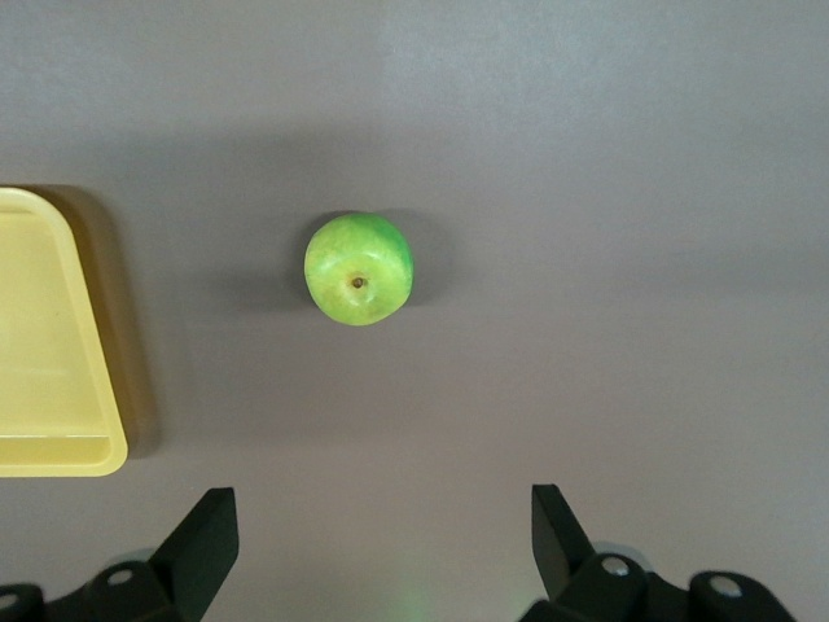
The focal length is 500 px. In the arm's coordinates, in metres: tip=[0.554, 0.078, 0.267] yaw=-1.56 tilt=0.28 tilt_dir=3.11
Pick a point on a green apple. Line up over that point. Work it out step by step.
Green apple: pixel (359, 268)
Where the gripper would land: (401, 285)
Gap right in the image ≈ -0.029 m
Gap up in the image ≈ 0.013 m
Image right, in the arm's axes = (cos(yaw), sin(yaw)) = (cos(-1.56), sin(-1.56)) = (0.011, -1.000)
Image up, in the arm's axes = (-sin(yaw), cos(yaw)) = (1.000, 0.011)
Move = gap right × image right + gap up × image up = -0.029 × (0.011, -1.000) + 0.013 × (1.000, 0.011) = (0.013, 0.029) m
New position = tip + move = (0.554, 0.078) + (0.013, 0.029) = (0.567, 0.107) m
Distance to move = √(0.013² + 0.029²) = 0.032 m
Lined up before the move (within 0.02 m)? 0.032 ≥ 0.02, so no
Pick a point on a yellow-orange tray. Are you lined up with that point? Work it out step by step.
Yellow-orange tray: pixel (58, 454)
Where the gripper would land: (401, 285)
Gap right in the image ≈ -0.327 m
Gap up in the image ≈ -0.179 m
Image right, in the arm's axes = (cos(yaw), sin(yaw)) = (cos(-1.56), sin(-1.56)) = (0.011, -1.000)
Image up, in the arm's axes = (-sin(yaw), cos(yaw)) = (1.000, 0.011)
Move = gap right × image right + gap up × image up = -0.327 × (0.011, -1.000) + (-0.179) × (1.000, 0.011) = (-0.183, 0.325) m
New position = tip + move = (0.554, 0.078) + (-0.183, 0.325) = (0.371, 0.403) m
Distance to move = √((-0.183)² + 0.325²) = 0.373 m
Lined up (within 0.02 m)? 0.373 ≥ 0.02, so no
